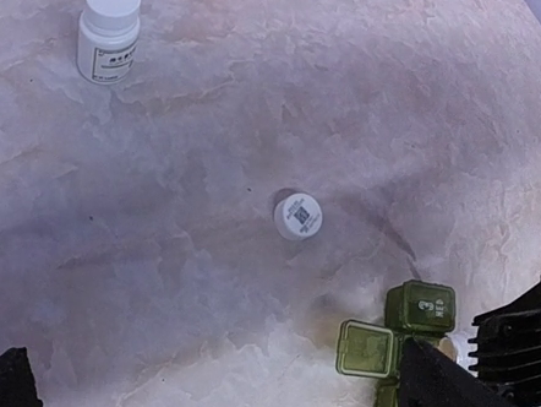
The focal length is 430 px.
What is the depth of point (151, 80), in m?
0.261
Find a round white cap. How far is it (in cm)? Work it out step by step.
Location: (299, 213)
Edges: (275, 224), (319, 209)
Apparent span = √((319 − 275)² + (224 − 209)²) = 46 px
Physical span ≈ 2.7 cm
Depth = focal length × physical span / apparent span = 430 × 2.7 / 46 = 25.2 cm
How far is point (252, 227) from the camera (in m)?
0.239
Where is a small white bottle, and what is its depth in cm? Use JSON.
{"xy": [108, 33], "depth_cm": 21.2}
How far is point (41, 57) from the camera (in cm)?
24.7
